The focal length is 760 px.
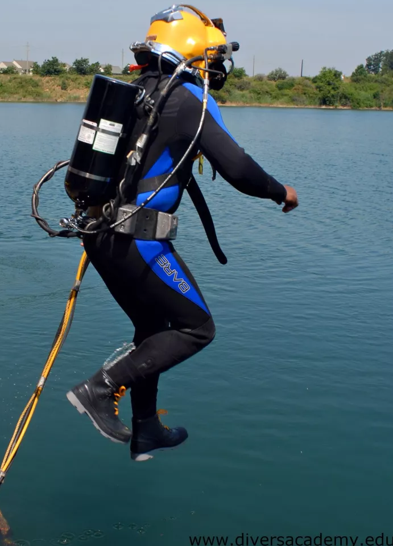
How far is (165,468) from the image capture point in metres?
4.72

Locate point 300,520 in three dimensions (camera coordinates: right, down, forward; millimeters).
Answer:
(586, 1392, 4268)

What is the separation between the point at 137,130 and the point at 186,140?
0.74 feet

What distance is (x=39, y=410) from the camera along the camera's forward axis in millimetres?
5381

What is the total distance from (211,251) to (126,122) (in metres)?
7.68

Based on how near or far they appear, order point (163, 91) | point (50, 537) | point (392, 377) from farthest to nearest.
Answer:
point (392, 377) → point (50, 537) → point (163, 91)

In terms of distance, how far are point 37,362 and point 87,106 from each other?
11.3 ft

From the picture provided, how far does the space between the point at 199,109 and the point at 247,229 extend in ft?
32.1

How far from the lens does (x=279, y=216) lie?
14.4 metres

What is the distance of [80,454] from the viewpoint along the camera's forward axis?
4805mm

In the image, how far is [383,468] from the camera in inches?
189

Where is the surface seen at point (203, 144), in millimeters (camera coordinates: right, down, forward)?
(31, -576, 3390)

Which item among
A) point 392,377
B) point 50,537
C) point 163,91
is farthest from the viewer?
point 392,377

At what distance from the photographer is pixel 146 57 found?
3648 millimetres

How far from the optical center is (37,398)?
4.04m

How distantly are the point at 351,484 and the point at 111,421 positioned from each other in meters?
1.69

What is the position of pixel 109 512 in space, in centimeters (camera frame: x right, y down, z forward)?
(-49, 135, 428)

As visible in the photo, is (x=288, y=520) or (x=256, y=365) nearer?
(x=288, y=520)

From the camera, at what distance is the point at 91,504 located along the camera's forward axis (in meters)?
4.34

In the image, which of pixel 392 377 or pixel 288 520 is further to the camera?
pixel 392 377

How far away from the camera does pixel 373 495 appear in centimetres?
452

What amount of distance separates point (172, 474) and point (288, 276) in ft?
17.0
